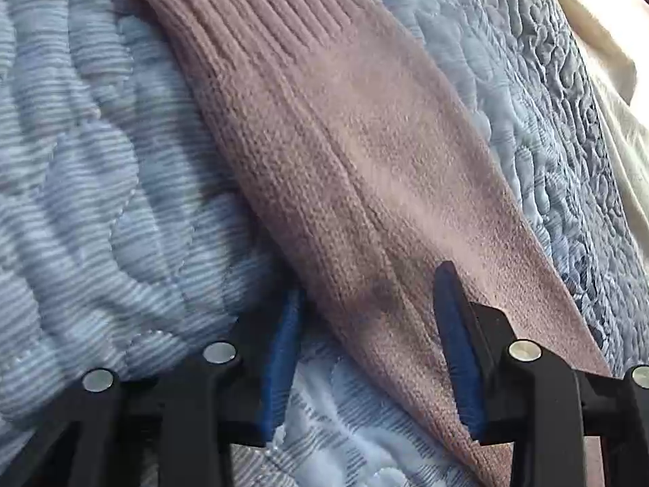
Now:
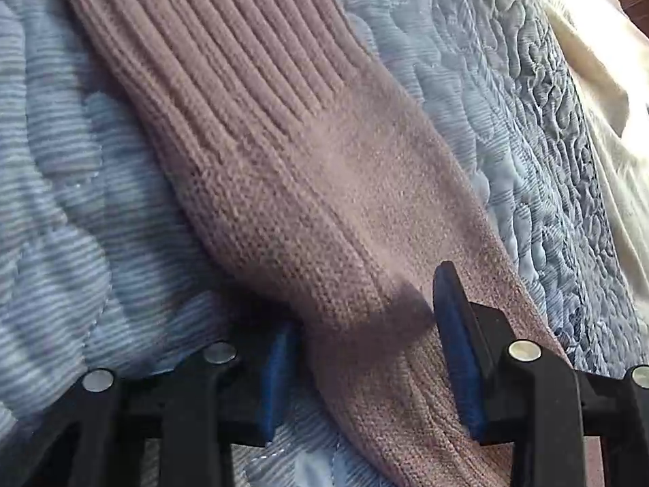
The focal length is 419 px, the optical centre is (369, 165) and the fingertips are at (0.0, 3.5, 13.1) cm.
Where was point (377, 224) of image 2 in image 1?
[378, 143]
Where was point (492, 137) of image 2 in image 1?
[491, 79]
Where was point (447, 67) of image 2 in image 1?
[445, 16]
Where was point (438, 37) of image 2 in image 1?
out of view
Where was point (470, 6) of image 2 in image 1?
out of view
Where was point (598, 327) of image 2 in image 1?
[606, 281]
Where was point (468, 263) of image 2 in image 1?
[472, 192]
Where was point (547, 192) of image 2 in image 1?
[549, 140]
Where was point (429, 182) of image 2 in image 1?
[432, 111]
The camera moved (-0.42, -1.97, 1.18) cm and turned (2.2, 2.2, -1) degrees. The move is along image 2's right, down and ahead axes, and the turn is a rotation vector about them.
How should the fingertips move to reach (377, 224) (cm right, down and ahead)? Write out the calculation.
In image 1: (378, 143)
Lens distortion: small
Corrected for the turn = (378, 143) rotated by (-2.2, -2.2, 1) degrees = (362, 159)
Shift in y = 159 − 224 = -65 px
Pixels from centre = 159 − 165 = -6 px
Depth = (focal length × move down − pixels from centre × move ahead) / shift = (419 × (-1.97) − (-6) × 1.18) / (-65) = (-825.43 − (-7.08)) / (-65) = -818.35 / (-65) = 12.6 cm
Right of the camera = (x − centre x) × depth / focal length = (377 − 369) × 12.6 / 419 = 0.2 cm
Down from the camera = (y − centre y) × depth / focal length = (224 − 165) × 12.6 / 419 = 1.8 cm
From the fingertips = (right, down, depth) − fingertips = (0.2, 1.8, 12.6) − (0.0, 3.5, 13.1) = (0.2, -1.7, -0.5) cm
Is that point where the fingertips would close? maybe
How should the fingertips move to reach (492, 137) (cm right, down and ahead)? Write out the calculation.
In image 1: (491, 79)
Lens distortion: small
Corrected for the turn = (491, 79) rotated by (-2.2, -2.2, 1) degrees = (474, 98)
Shift in y = 98 − 137 = -39 px
Pixels from centre = 98 − 165 = -67 px
Depth = (focal length × move down − pixels from centre × move ahead) / shift = (419 × (-1.97) − (-67) × 1.18) / (-39) = (-825.43 − (-79.06)) / (-39) = -746.37 / (-39) = 19.1 cm
Right of the camera ≈ 5.8 cm
Down from the camera ≈ -1.3 cm
From the fingertips = (right, down, depth) − fingertips = (5.8, -1.3, 19.1) − (0.0, 3.5, 13.1) = (5.8, -4.8, 6.0) cm
Is that point where the fingertips would close? no
